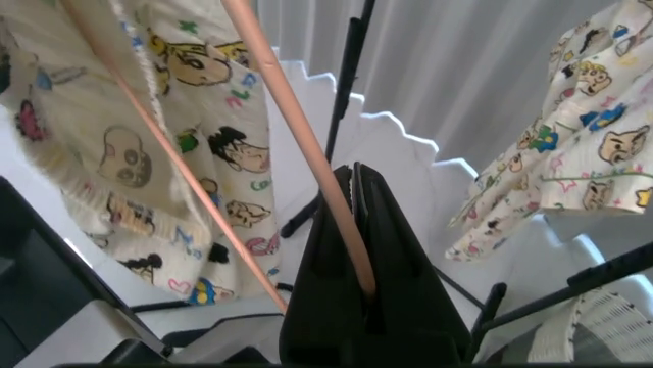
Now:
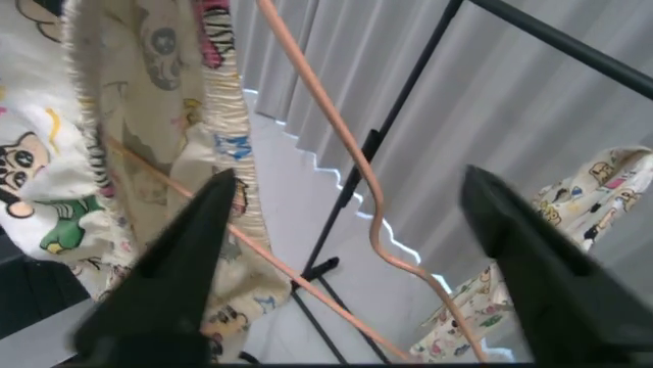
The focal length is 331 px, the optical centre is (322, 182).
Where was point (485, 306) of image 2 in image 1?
[524, 203]
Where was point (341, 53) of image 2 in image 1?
out of view
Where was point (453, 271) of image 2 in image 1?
[475, 152]
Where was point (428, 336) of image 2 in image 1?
[462, 239]
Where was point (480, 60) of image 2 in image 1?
out of view
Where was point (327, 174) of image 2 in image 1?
[319, 81]
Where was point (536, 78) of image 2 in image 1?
out of view
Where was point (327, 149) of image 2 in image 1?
[312, 53]
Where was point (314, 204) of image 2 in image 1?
[314, 118]
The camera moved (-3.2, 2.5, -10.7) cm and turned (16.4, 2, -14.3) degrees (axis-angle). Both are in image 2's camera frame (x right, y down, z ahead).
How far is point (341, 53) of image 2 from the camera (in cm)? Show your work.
Match in image 1: out of view, so can't triangulate
Depth by eye ≈ 150.9 cm
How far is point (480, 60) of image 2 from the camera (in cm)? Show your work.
Match in image 1: out of view, so can't triangulate
Depth by eye ≈ 114.3 cm
